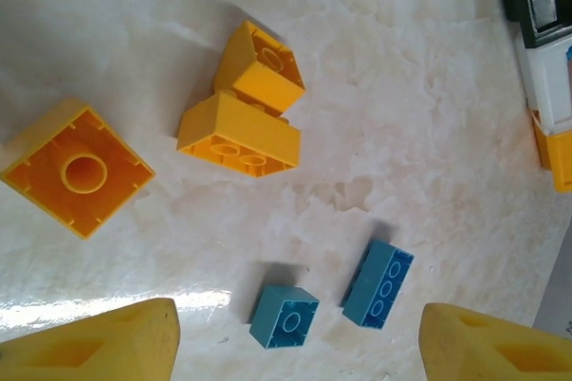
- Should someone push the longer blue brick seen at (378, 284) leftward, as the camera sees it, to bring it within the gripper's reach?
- yes
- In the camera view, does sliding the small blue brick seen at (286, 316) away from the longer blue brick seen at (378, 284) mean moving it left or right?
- left
